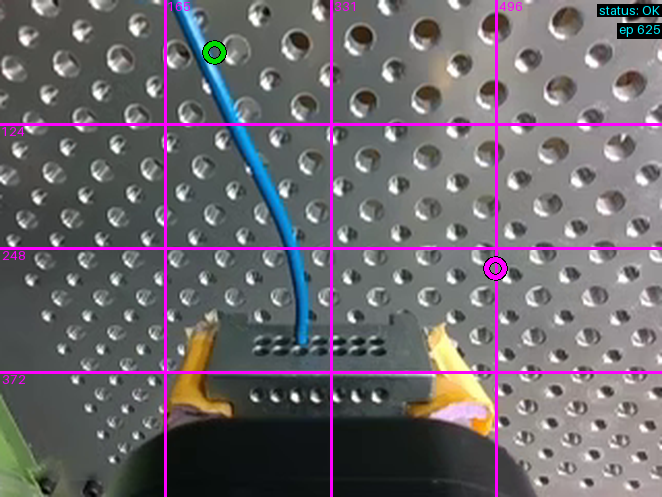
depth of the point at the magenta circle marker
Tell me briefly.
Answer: The depth is 23.6 centimetres.
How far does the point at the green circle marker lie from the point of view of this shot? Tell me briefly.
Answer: Estimated at 20.3 centimetres.
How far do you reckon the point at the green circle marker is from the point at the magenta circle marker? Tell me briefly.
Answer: The distance is about 12.7 centimetres.
